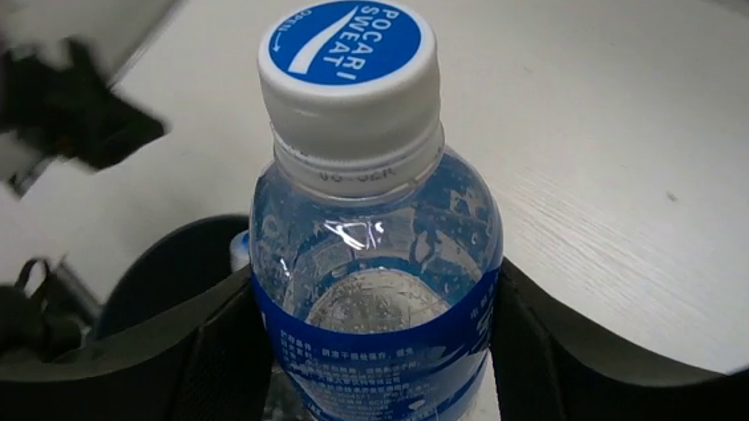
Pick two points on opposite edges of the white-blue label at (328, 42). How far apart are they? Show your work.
Real span ~ 2.7 cm
Endpoints: (268, 42), (420, 42)
Span in pixels = 420 - 268 = 152 px
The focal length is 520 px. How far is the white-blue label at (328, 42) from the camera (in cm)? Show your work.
Distance = focal length * real span / span in pixels = 520 * 2.7 / 152 = 9.2 cm
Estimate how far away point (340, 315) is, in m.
0.10
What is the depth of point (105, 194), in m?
0.70
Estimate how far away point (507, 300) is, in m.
0.11
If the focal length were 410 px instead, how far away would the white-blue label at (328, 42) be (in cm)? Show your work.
Distance = focal length * real span / span in pixels = 410 * 2.7 / 152 = 7.3 cm
